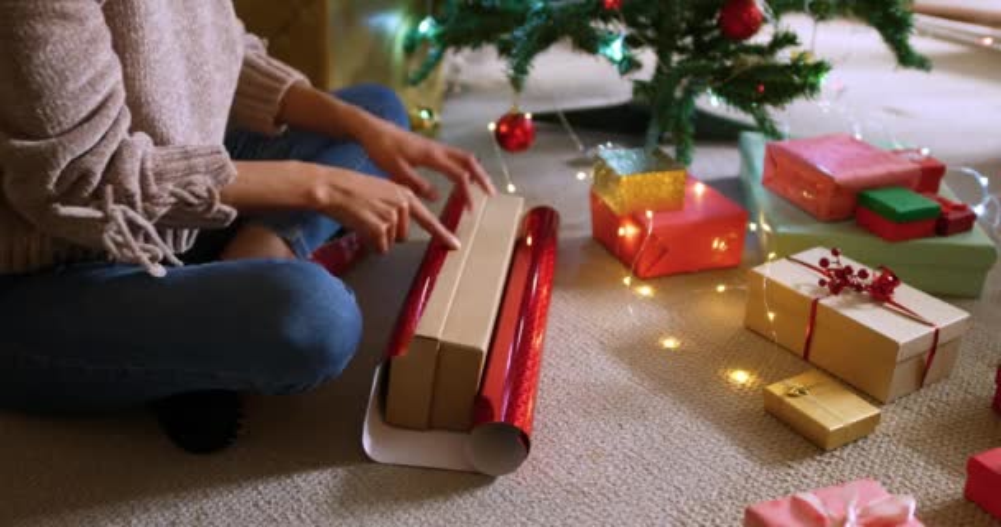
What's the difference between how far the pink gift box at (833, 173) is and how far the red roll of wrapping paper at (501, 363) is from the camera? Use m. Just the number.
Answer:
0.43
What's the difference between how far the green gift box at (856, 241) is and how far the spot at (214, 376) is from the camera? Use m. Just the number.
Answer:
0.46
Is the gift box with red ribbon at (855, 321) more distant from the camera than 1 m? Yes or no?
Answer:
yes
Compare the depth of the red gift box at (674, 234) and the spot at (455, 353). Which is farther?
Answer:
red gift box at (674, 234)
